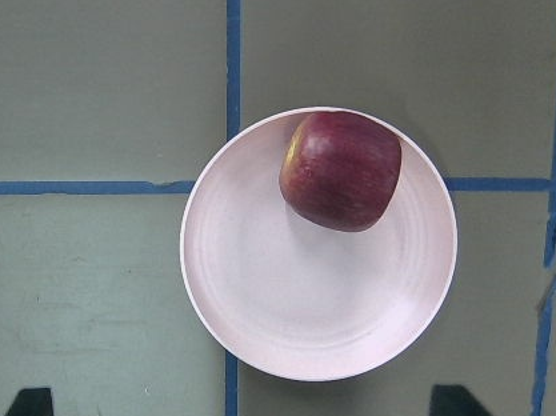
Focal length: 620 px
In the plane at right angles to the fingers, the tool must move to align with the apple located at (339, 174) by 2.8 inches right and 1.5 inches up.
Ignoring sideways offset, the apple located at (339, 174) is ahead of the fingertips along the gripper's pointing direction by 9.5 inches.
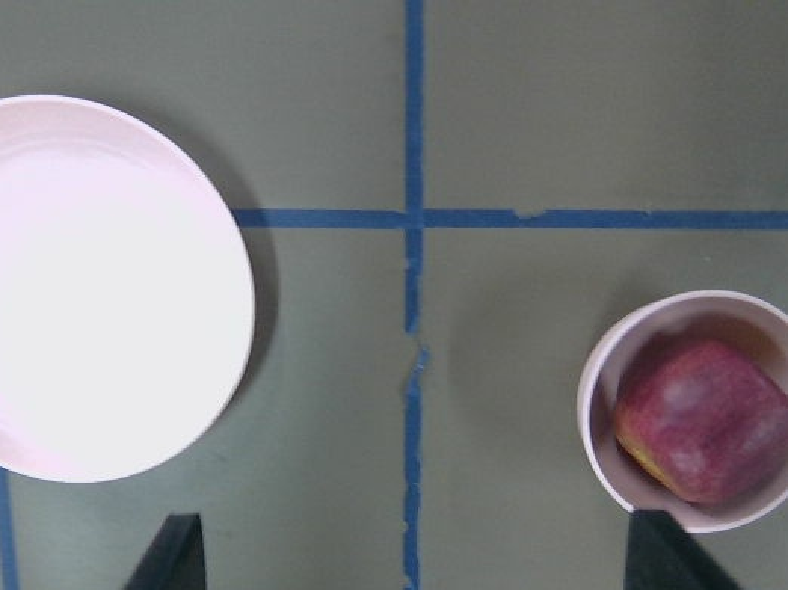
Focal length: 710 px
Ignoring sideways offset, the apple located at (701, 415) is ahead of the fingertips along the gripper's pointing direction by 6.9 inches.
